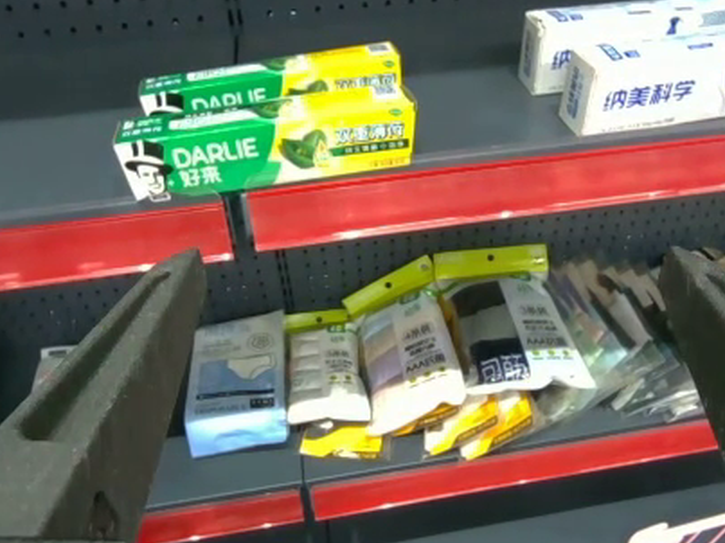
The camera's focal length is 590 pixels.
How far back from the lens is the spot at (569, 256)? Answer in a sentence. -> I'd say 0.879 meters.
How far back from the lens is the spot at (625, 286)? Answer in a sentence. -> I'd say 0.827 meters.
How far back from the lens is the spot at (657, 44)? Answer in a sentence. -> I'd say 0.412 meters.
